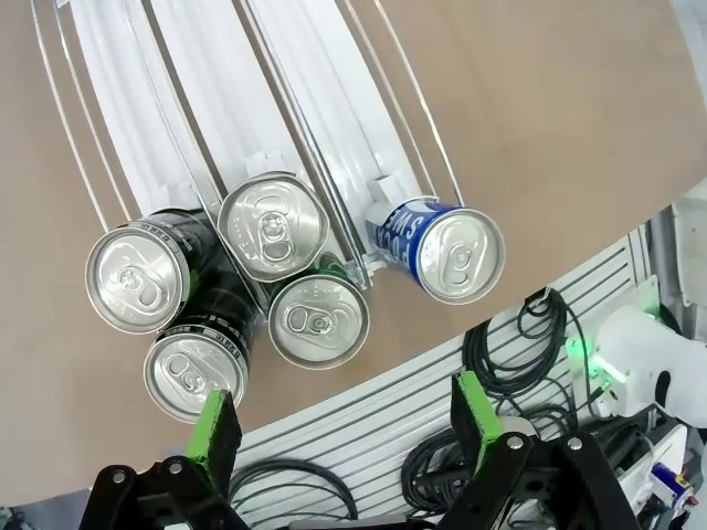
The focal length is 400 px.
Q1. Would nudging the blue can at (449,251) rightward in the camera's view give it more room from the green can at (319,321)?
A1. Yes.

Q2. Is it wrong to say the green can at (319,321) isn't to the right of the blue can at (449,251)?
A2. No.

